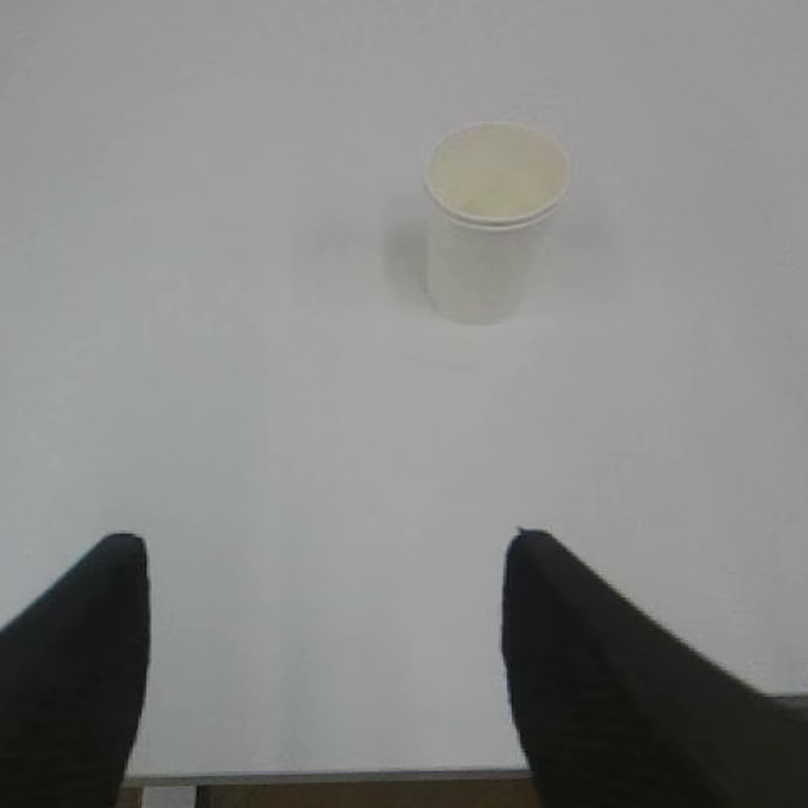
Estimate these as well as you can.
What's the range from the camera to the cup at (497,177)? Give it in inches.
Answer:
17.2 inches.
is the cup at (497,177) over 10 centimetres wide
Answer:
Nope.
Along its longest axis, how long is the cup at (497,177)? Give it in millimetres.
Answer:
100 millimetres.
